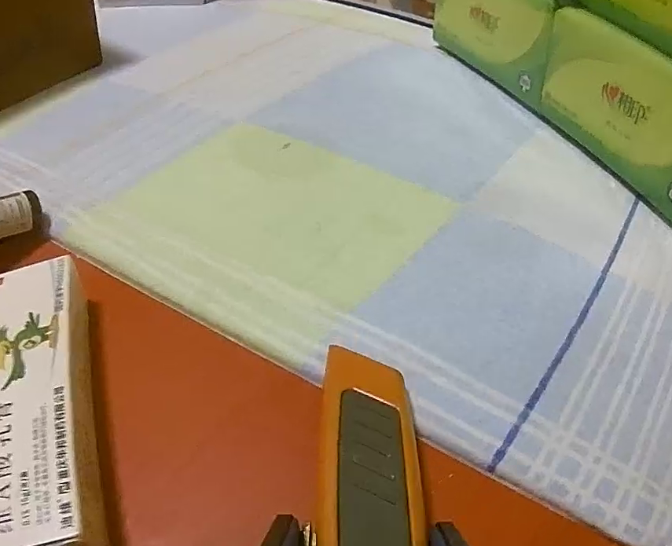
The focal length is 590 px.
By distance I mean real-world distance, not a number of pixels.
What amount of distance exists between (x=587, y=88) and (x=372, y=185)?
0.455 feet

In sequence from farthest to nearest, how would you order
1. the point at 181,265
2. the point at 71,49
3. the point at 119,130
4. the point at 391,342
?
the point at 71,49 > the point at 119,130 > the point at 181,265 > the point at 391,342

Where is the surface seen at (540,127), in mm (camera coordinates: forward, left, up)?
(348, -125, 96)

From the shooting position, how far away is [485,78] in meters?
0.40

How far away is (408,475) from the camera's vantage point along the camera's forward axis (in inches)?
5.50

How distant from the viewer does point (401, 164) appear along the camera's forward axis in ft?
1.02

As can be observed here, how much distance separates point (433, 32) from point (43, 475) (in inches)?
16.19

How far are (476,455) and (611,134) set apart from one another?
0.21 metres

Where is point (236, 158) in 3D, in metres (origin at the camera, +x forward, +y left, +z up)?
(0.314, 0.054, 0.064)

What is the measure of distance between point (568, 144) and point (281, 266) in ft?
0.66

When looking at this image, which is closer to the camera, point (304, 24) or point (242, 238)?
point (242, 238)

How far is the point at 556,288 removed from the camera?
0.24 metres

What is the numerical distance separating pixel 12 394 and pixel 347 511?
0.12 metres

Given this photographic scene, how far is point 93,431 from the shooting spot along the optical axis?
0.598ft

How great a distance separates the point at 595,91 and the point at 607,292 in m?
0.13

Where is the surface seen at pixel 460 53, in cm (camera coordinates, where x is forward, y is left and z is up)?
(41.1, -8.9, 16.7)

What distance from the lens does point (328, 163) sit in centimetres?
30.9

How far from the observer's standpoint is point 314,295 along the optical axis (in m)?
0.23

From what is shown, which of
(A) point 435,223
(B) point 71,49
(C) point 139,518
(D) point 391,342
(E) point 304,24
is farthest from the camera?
(E) point 304,24

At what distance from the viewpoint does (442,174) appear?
0.30 metres

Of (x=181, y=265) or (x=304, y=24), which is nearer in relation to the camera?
(x=181, y=265)

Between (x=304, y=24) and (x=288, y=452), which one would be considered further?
(x=304, y=24)

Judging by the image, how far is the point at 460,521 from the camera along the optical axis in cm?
16.4
